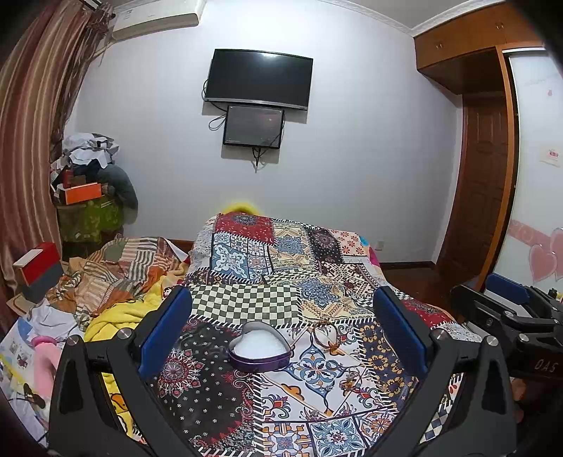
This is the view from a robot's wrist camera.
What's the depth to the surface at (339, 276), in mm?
772
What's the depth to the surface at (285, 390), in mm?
255
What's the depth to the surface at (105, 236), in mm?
927
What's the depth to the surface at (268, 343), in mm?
331
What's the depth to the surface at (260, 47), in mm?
1213
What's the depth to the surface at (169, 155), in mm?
1388
